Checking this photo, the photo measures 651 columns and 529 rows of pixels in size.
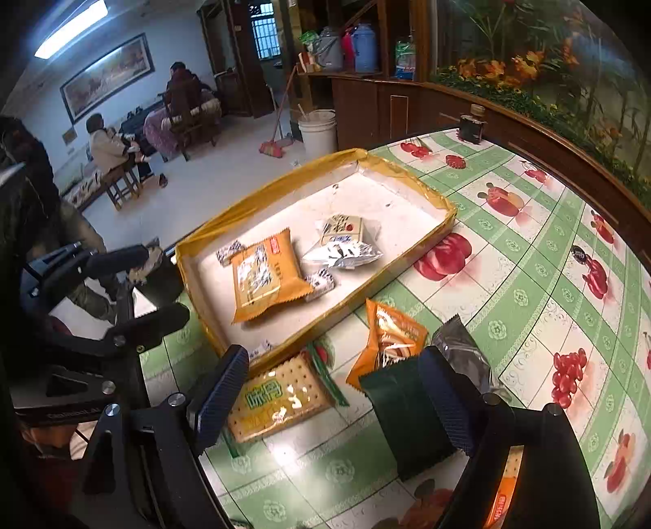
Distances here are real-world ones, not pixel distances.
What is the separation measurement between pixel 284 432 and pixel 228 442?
53 millimetres

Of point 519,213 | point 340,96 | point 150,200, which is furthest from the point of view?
point 150,200

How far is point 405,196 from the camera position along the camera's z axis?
1.030 feet

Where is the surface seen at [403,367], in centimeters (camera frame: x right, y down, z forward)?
(5.2, 6.4, 17.2)

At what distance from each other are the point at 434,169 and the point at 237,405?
0.431m

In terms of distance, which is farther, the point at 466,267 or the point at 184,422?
the point at 466,267

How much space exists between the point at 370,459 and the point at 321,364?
0.090 metres

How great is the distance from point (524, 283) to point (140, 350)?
1.148 feet

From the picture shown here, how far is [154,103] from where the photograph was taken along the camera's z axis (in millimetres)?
2451

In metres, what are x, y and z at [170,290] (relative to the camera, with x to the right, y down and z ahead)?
(-0.193, 0.012, 0.255)

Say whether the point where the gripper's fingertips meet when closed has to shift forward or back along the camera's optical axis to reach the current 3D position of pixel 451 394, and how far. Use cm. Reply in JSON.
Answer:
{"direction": "back", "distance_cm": 5.2}

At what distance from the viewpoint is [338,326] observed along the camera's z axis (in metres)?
0.228

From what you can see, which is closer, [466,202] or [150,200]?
[466,202]

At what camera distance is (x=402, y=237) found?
11.08 inches

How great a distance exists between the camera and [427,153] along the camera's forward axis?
1.342 feet

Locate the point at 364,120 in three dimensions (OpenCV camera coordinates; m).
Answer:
(0.200, -0.985, 1.307)

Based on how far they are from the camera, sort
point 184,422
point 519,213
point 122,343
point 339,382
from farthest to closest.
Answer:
point 519,213 > point 339,382 > point 122,343 > point 184,422

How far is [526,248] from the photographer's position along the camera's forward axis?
0.258m

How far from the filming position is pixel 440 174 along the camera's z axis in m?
0.362

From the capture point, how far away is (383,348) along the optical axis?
0.624ft

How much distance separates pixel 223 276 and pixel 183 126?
9.837ft

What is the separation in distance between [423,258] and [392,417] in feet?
0.566

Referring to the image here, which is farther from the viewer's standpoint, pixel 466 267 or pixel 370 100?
pixel 370 100

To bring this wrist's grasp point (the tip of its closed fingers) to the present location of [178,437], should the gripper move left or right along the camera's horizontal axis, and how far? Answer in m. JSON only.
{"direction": "left", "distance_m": 0.048}

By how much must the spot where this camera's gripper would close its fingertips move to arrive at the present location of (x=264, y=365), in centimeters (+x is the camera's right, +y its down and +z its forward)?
(-5.5, 3.2, 5.9)

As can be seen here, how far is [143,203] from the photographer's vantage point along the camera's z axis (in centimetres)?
195.4

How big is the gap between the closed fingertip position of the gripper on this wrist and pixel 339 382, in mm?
83
